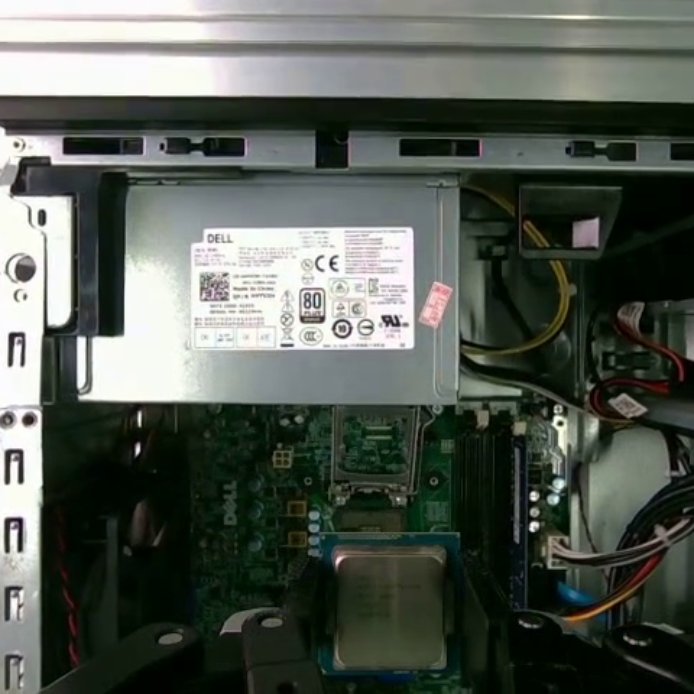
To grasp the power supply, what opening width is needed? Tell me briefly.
4.3 inches wide.
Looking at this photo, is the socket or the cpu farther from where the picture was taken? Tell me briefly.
The socket is deeper.
